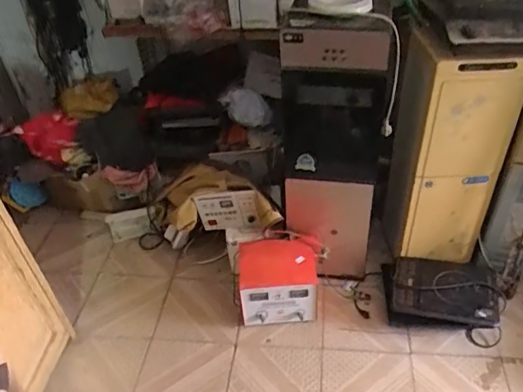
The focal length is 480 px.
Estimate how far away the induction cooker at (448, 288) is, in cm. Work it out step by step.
Endpoints: (384, 286), (501, 295)
Physical size: about 41.1 cm
Apparent size = sqrt((501 - 384)^2 + (295 - 286)^2) = 117 px
Depth = focal length * physical size / apparent size = 480 * 41.1 / 117 = 168.6 cm
